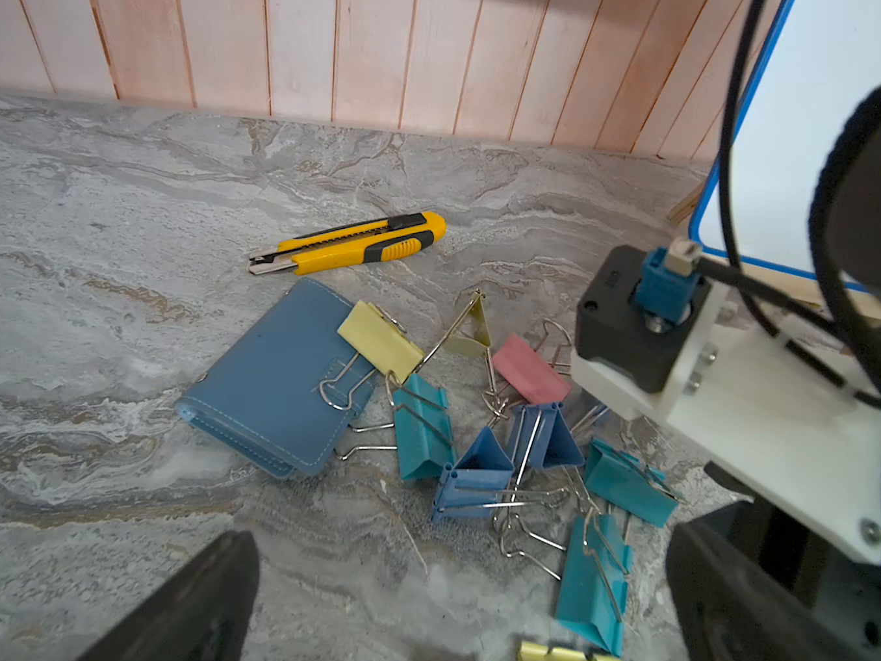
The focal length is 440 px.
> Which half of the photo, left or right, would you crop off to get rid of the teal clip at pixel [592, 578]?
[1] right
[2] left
[1]
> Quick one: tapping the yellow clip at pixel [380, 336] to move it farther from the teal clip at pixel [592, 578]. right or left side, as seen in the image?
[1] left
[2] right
[2]
